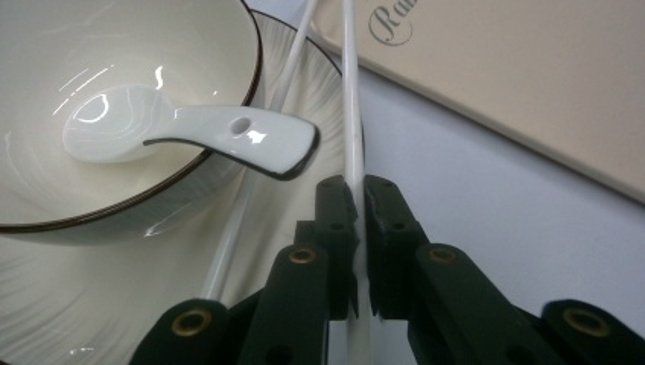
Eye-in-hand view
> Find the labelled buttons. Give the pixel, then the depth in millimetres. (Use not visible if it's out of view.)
not visible
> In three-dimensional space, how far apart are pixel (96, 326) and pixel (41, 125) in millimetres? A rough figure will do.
Just about 85 millimetres.
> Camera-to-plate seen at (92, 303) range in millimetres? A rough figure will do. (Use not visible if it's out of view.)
Roughly 134 millimetres.
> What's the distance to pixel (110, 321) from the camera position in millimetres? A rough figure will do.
130 millimetres from the camera.
